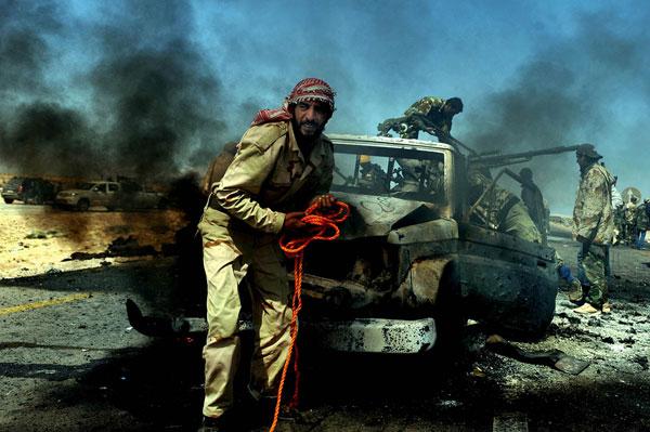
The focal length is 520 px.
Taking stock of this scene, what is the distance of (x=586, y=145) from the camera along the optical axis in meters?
7.03

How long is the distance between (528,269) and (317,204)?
2037mm

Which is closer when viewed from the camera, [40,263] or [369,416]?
[369,416]

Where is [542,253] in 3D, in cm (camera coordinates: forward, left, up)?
(425, -177, -31)

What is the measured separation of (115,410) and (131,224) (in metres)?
12.0

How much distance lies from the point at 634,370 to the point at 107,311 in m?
4.78

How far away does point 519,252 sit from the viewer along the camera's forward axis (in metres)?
3.94

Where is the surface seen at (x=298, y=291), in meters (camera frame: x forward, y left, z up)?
(2.89, 0.15, -0.42)

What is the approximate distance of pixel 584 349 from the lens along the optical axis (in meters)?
4.79

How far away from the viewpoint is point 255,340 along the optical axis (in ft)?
9.44

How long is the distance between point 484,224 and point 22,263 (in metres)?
7.01

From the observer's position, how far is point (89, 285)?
6480 millimetres

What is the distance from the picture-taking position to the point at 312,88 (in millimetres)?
2777

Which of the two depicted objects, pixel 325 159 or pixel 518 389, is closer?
pixel 325 159

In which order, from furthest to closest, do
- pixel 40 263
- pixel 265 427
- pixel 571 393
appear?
1. pixel 40 263
2. pixel 571 393
3. pixel 265 427

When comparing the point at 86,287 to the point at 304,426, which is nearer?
the point at 304,426

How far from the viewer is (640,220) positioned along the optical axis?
1981 centimetres

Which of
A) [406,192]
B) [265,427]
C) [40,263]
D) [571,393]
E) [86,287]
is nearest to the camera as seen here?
[265,427]

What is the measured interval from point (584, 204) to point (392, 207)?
4611 millimetres

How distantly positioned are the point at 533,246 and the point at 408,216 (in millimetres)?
1411

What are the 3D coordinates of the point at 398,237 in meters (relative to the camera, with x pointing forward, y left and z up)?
(3.17, -0.44, -0.13)

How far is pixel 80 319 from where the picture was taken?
488 cm

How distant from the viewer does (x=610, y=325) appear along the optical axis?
5.81 metres
